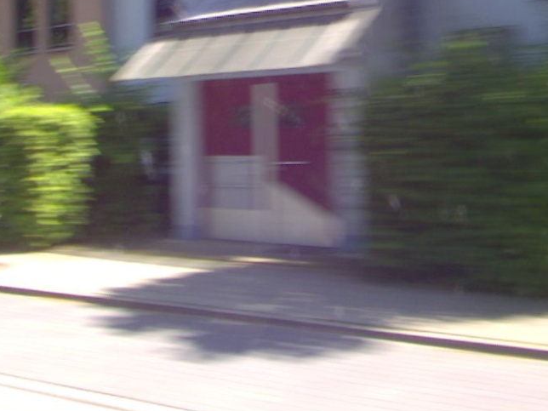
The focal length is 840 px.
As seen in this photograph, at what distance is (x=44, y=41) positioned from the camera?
1773 cm

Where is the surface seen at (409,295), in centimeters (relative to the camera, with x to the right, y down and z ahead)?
(127, 80, 790)

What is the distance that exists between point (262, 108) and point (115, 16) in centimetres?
663

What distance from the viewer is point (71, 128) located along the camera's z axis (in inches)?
445

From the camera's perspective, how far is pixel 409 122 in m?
8.07

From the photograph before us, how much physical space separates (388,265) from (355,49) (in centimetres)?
303

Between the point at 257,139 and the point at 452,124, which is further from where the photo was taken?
the point at 257,139

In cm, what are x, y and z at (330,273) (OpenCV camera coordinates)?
(62, 70, 917)

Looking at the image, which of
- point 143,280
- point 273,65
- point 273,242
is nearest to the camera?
point 143,280

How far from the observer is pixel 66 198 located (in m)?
11.4

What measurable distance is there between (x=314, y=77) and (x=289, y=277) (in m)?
2.78

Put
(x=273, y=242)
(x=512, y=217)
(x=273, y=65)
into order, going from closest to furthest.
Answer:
(x=512, y=217), (x=273, y=65), (x=273, y=242)

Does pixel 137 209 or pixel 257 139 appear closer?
pixel 257 139

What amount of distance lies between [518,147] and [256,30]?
4.62 meters

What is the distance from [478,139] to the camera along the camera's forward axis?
825cm

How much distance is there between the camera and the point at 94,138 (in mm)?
12576

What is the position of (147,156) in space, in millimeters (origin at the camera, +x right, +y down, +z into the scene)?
(-1991, -759, 13137)

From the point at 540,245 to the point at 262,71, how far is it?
4.73 metres

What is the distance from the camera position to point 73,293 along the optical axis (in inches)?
336

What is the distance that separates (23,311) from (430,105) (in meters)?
4.33

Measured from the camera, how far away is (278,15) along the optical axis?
10.5 m

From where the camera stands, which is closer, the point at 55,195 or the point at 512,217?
the point at 512,217

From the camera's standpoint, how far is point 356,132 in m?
8.48
